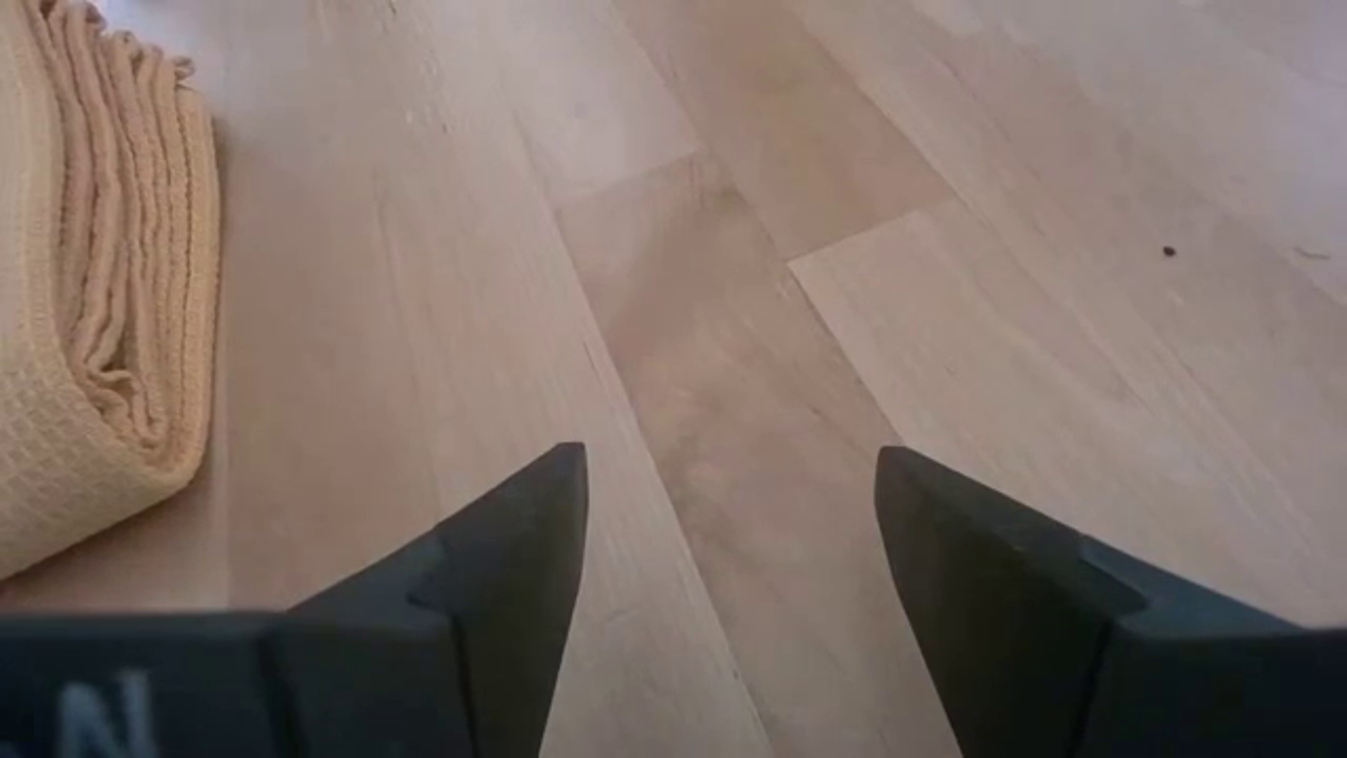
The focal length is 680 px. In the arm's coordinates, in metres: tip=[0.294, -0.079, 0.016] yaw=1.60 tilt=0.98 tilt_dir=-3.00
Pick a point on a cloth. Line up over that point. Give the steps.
Cloth: pixel (110, 186)
Spot straight below the gripper: (759, 557)
Error right in the picture ≈ -0.159 m
Error up in the picture ≈ 0.095 m
Picture right, in the arm's axes = (cos(yaw), sin(yaw)) = (cos(1.60), sin(1.60)) = (-0.029, 1.000)
Picture up, in the arm's axes = (-sin(yaw), cos(yaw)) = (-1.000, -0.029)
Move = error right × picture right + error up × picture up = -0.159 × (-0.029, 1.000) + 0.095 × (-1.000, -0.029) = (-0.090, -0.162) m
Goal = tip + move = (0.294, -0.079) + (-0.090, -0.162) = (0.204, -0.241) m
Length of the move = √((-0.090)² + (-0.162)²) = 0.185 m
Lined up before moving (within 0.02 m)? 0.185 ≥ 0.02, so no
